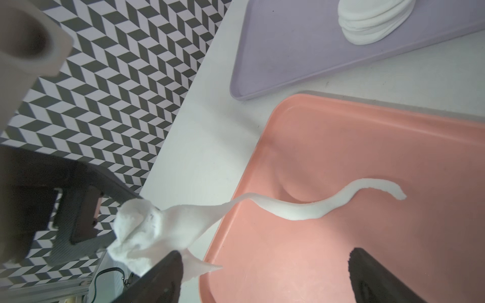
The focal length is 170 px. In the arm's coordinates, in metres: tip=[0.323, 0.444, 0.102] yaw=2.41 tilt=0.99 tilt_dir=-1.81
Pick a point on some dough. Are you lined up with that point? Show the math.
Dough: at (302, 210)
Going straight down, the gripper lands at: (304, 243)
Offset right in the image: about 0.001 m
Offset up in the image: about 0.028 m
Image right, in the arm's axes = (cos(yaw), sin(yaw)) = (cos(2.41), sin(2.41)) = (-0.744, 0.668)
Image up, in the arm's axes = (-sin(yaw), cos(yaw)) = (-0.668, -0.744)
Move = offset right * image right + offset up * image up = 0.001 * (-0.744, 0.668) + 0.028 * (-0.668, -0.744) = (-0.019, -0.020) m
Goal = tip + move = (0.323, 0.444) + (-0.019, -0.020) = (0.304, 0.424) m
Distance to move = sqrt((-0.019)^2 + (-0.020)^2) = 0.028 m
Lined up (within 0.02 m)? 0.028 >= 0.02, so no
